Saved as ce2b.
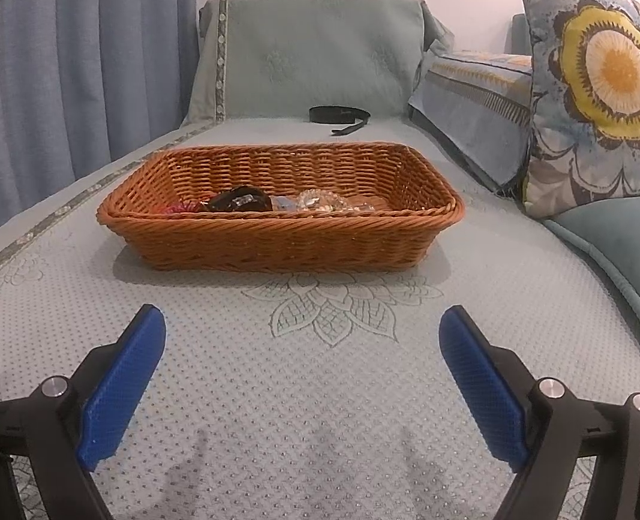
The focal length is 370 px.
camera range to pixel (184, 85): 1.17 m
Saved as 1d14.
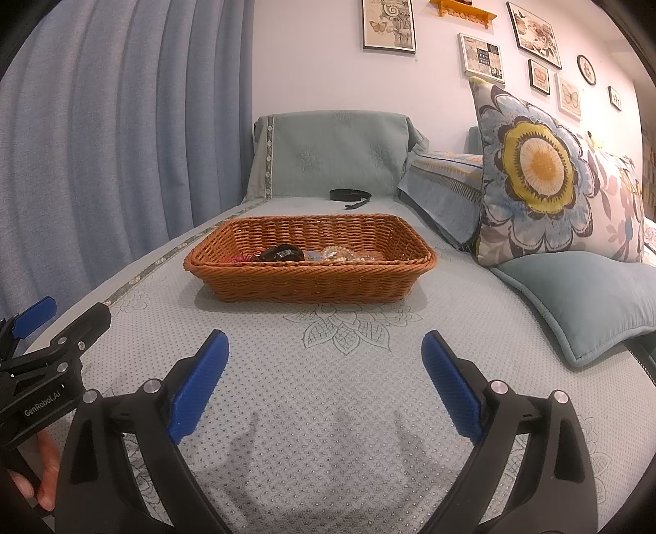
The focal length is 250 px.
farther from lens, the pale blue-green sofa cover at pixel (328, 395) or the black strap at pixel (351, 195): the black strap
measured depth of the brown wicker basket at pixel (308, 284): 0.27 m
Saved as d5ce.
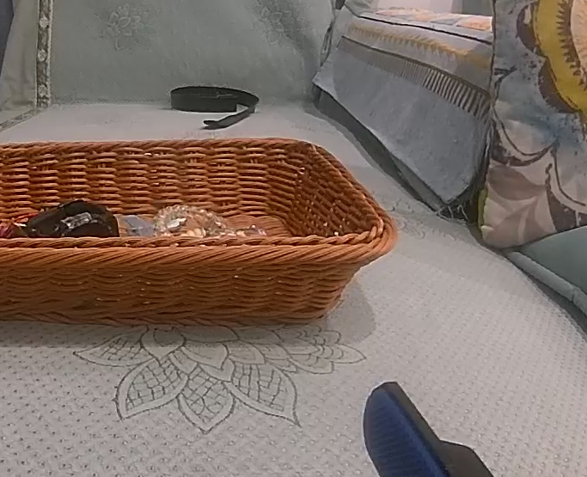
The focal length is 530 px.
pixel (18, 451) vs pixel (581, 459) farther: pixel (581, 459)
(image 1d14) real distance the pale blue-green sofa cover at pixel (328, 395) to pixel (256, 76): 1.60 m
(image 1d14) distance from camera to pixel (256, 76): 1.13 m
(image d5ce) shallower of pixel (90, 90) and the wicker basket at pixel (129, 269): the wicker basket at pixel (129, 269)
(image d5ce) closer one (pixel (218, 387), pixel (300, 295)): pixel (218, 387)
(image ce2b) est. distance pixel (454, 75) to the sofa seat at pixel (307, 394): 0.87 m
